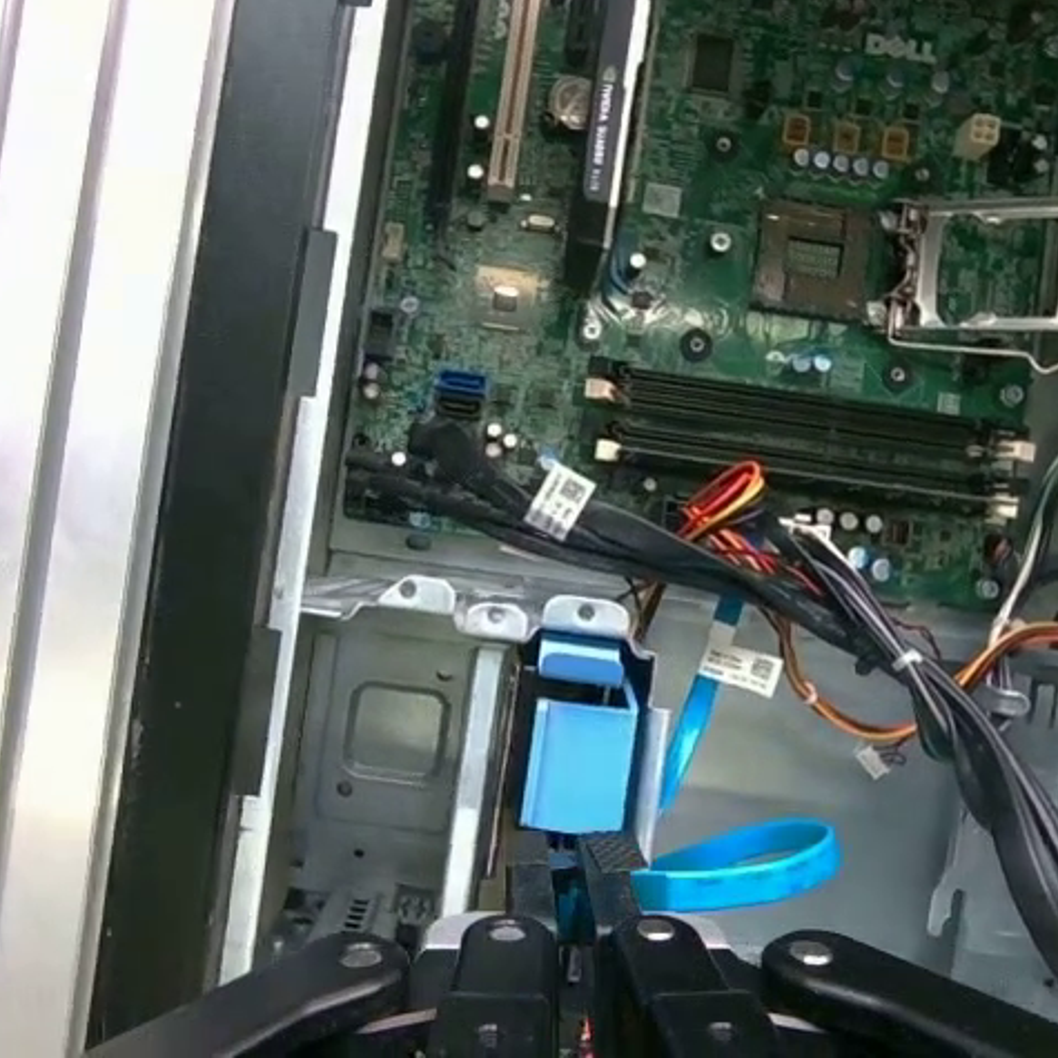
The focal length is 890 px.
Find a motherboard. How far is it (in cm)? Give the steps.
Location: (644, 257)
Endpoints: (384, 207), (1051, 308)
Span in pixels = √((1051 - 384)² + (308 - 207)²) = 675 px
Real span ≈ 24.1 cm
Distance from the camera = focal length × real span / span in pixels = 890 × 24.1 / 675 = 31.8 cm
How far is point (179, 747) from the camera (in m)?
0.16
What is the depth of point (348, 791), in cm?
33.0
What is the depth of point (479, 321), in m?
0.32
